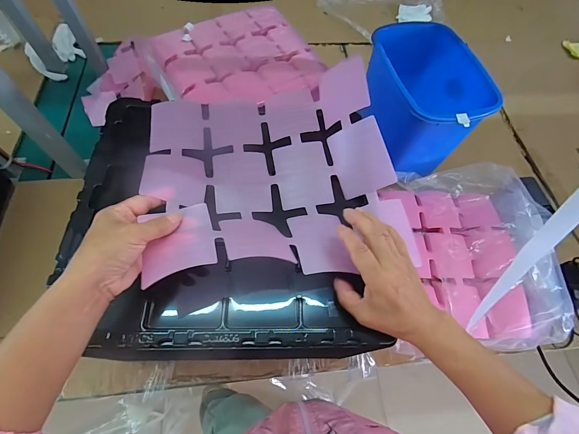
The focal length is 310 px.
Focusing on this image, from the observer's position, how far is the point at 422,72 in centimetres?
69.0

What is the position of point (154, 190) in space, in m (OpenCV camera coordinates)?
(-0.152, -0.030, 0.350)

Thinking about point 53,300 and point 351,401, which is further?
point 351,401

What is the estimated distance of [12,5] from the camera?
0.659m

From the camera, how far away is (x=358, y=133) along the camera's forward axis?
1.300 ft

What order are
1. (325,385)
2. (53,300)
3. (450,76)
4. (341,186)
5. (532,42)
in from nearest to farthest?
(53,300) → (341,186) → (450,76) → (325,385) → (532,42)

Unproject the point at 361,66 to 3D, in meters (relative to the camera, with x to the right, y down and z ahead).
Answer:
(0.094, -0.197, 0.403)

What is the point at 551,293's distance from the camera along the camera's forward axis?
51.3cm

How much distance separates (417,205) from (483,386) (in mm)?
424

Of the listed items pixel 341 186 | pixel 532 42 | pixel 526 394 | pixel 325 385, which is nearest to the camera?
pixel 526 394

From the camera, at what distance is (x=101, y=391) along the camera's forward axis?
48.3 centimetres

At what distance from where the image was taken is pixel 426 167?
0.683 m

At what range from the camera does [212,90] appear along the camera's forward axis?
0.628m

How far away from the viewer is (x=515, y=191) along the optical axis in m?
0.605

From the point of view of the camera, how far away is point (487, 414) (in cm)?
29.0

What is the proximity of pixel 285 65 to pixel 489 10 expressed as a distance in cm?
110.7

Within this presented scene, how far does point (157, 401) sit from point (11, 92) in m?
0.545

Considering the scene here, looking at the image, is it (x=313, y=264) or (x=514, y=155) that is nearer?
(x=313, y=264)

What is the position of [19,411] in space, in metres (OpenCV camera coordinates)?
(-0.194, 0.140, 0.224)

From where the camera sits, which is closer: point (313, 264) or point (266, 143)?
point (313, 264)

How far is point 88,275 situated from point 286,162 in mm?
262

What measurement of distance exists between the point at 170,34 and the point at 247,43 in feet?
0.595

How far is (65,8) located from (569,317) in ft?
3.721
